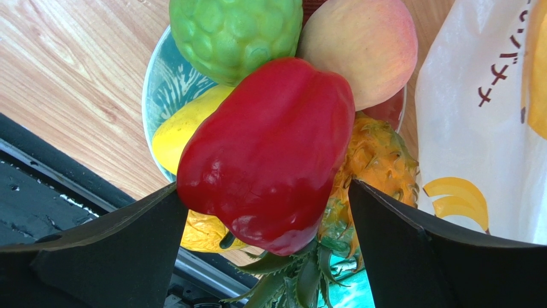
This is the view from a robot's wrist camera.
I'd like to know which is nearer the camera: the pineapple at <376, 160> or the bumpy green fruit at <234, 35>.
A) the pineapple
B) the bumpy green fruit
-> B
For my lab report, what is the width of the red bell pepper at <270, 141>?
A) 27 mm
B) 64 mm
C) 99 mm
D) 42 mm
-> B
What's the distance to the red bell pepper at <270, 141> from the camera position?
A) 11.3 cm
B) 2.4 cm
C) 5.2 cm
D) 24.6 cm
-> A
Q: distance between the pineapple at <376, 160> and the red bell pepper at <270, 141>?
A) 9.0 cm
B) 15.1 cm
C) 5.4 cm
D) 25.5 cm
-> A
